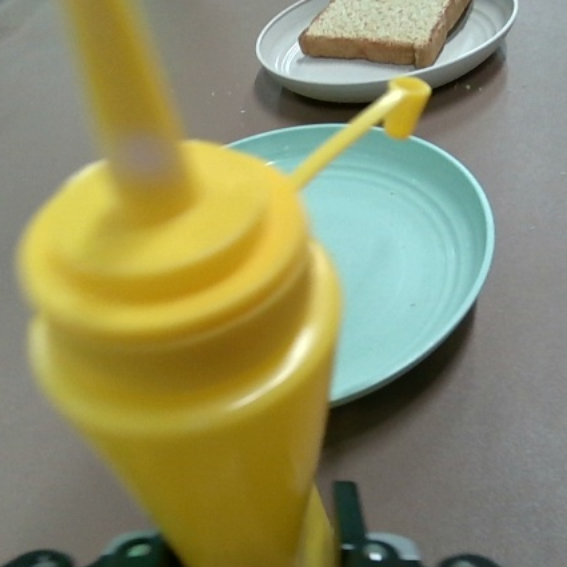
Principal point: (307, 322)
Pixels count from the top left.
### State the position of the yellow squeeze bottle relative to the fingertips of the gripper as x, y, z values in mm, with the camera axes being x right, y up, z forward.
(-5, 64, -101)

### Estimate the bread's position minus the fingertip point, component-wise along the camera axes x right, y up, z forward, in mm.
(78, 275, 217)

